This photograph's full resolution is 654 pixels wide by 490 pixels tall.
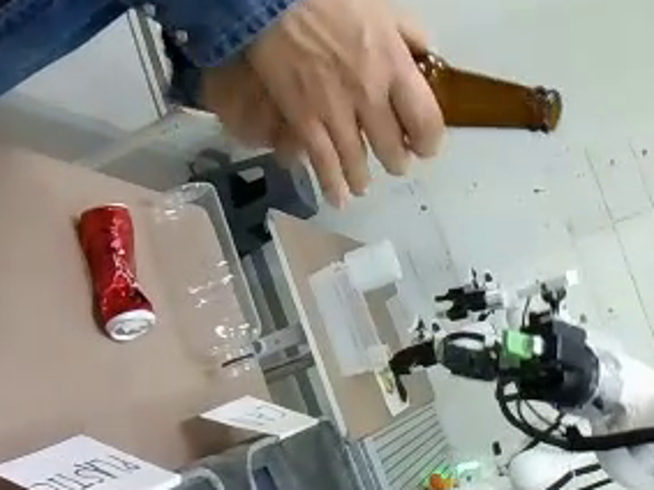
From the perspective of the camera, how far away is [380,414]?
7.328 feet

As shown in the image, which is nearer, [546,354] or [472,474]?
[546,354]

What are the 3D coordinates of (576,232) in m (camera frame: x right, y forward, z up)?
(1.071, 3.522, 0.071)

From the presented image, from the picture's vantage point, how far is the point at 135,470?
0.615m

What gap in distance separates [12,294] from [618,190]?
3.197 m

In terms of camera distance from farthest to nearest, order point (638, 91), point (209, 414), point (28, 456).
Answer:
1. point (638, 91)
2. point (209, 414)
3. point (28, 456)

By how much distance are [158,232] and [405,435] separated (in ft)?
5.157

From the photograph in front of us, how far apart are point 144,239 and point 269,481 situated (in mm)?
332

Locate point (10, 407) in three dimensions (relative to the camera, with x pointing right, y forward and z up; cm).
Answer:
(-25.7, 63.5, -12.3)

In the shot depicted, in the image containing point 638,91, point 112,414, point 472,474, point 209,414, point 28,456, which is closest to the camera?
point 28,456

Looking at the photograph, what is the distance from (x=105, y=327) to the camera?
810 millimetres

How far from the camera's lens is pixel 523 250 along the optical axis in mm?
3576

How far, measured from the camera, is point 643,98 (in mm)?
3506

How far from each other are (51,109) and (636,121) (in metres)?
2.403

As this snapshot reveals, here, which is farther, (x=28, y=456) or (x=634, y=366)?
(x=634, y=366)

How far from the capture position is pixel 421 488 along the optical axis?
2373 mm

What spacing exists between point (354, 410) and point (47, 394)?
137.8cm

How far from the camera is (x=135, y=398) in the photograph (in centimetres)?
82.0

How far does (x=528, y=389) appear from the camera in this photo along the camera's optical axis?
34.46 inches

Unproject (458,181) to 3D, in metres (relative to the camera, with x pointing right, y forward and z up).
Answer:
(0.576, 3.686, 0.288)

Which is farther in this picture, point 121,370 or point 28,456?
point 121,370

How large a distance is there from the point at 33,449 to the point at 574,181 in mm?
3221

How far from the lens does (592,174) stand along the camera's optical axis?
11.577 ft
